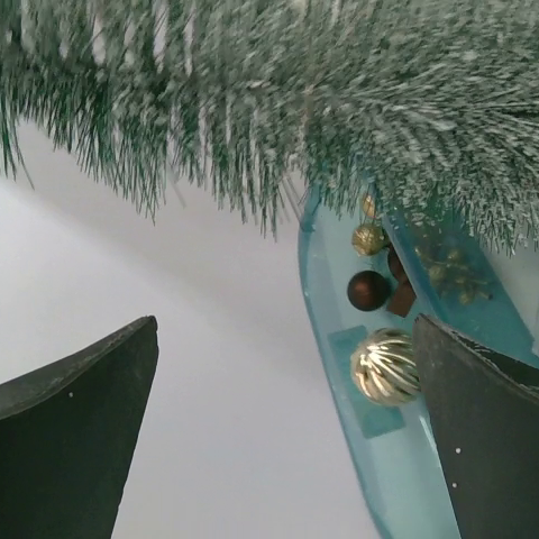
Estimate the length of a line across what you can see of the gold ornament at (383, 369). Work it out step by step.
Physical size: about 7.3 cm
Edge pixels: (376, 330), (391, 406)
Size in pixels = sqrt((391 - 376)^2 + (406 - 330)^2) = 77 px
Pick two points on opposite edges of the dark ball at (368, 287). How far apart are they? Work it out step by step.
Physical size: about 4.4 cm
Edge pixels: (368, 271), (368, 310)
Size in pixels = 310 - 271 = 39 px
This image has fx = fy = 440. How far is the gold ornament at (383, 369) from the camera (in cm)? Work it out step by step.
Depth = focal length * physical size / size in pixels = 440 * 7.3 / 77 = 41.7 cm
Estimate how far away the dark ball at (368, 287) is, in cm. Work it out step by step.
Depth = focal length * physical size / size in pixels = 440 * 4.4 / 39 = 49.6 cm
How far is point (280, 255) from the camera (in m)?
0.719
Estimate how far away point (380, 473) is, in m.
0.436
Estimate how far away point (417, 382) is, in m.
0.413
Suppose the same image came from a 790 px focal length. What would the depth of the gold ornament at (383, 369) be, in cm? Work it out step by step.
Depth = focal length * physical size / size in pixels = 790 * 7.3 / 77 = 74.9 cm
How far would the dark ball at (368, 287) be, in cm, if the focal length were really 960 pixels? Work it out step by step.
Depth = focal length * physical size / size in pixels = 960 * 4.4 / 39 = 108.3 cm
